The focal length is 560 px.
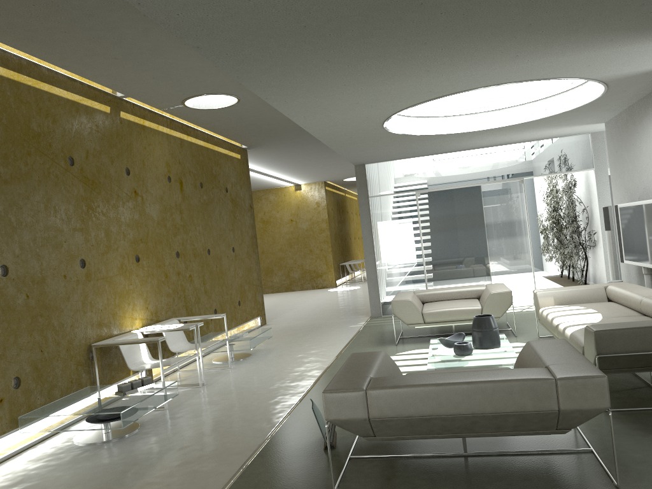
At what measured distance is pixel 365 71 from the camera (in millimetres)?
4469

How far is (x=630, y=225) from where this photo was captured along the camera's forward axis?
22.9ft

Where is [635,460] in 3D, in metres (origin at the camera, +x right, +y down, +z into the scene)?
(1.72, 1.20, 3.13)

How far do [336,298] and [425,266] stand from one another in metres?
4.68

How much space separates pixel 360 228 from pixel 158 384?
19222 millimetres

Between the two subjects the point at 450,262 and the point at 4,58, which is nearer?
the point at 4,58

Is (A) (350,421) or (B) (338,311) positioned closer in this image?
(A) (350,421)

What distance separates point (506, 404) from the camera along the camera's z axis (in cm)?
291

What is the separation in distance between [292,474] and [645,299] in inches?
141

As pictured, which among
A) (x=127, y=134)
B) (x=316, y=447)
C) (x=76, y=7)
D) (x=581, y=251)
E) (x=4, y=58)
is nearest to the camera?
(x=316, y=447)

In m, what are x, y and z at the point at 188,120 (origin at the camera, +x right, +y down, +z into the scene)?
(-1.92, -1.73, 7.88)

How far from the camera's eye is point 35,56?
498 centimetres

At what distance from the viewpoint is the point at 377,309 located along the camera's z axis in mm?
9955

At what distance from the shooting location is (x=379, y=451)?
368cm

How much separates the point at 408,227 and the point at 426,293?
2250mm

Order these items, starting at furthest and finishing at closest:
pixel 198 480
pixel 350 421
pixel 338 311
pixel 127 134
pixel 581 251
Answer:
pixel 338 311 > pixel 581 251 > pixel 127 134 > pixel 198 480 > pixel 350 421

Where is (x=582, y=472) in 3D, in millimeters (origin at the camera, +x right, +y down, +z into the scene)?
(1387, 1232, 3055)

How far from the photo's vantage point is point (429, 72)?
4.69 m

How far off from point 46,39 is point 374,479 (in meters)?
4.22

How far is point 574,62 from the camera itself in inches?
192

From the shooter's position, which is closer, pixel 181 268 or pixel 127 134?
pixel 127 134

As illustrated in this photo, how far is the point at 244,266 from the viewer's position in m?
9.80

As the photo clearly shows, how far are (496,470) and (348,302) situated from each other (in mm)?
9690
